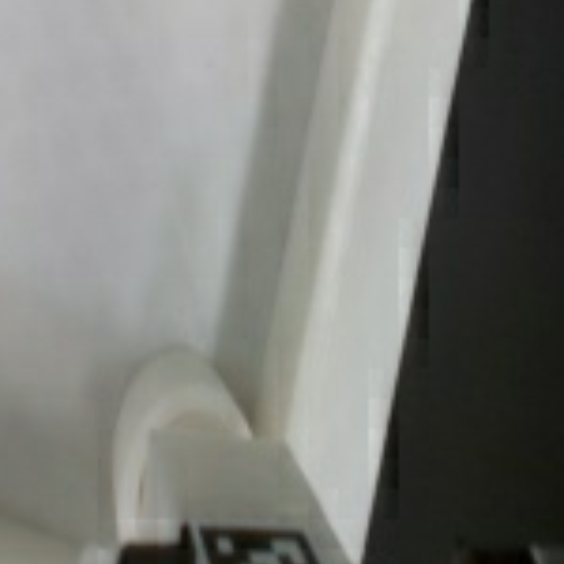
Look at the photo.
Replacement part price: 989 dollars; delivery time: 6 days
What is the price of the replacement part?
989 dollars

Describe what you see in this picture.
A blurry close-up shows a whitish surface with a raised edge, a rounded pale piece near the bottom, part of a black-and-white patterned marker at the bottom edge, and a dark area on the right.

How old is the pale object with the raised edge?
I can't tell its age from the photo.

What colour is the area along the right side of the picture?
It is very dark, close to black.

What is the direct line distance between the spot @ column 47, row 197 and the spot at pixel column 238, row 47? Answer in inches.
I'd say 2.1 inches.

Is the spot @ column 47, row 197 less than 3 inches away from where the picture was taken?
No.

